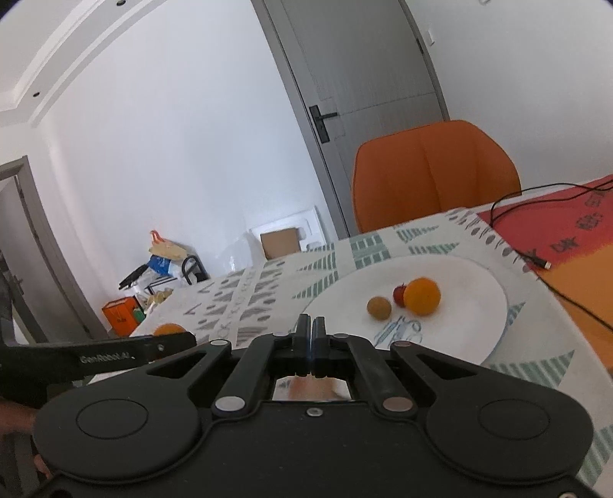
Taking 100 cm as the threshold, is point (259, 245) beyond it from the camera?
Yep.
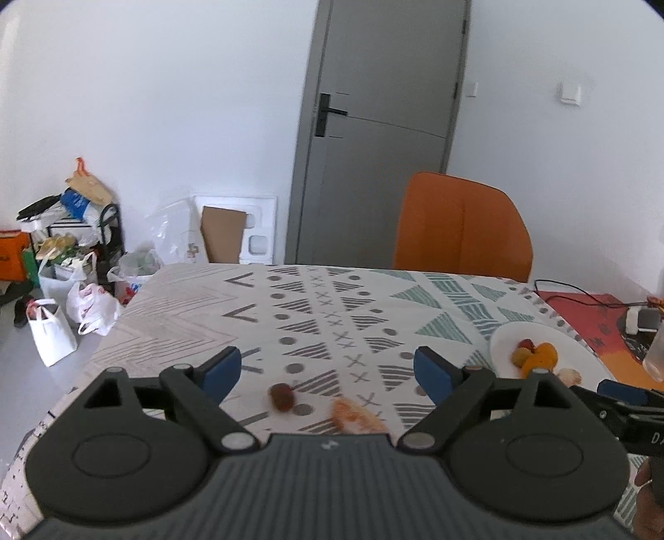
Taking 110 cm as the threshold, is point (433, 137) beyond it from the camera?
Yep.
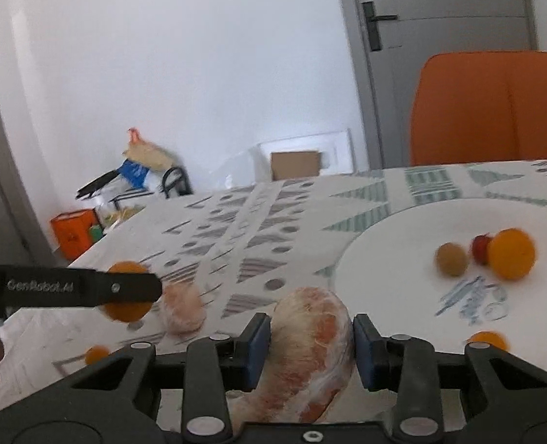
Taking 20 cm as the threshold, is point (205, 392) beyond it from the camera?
Nope.
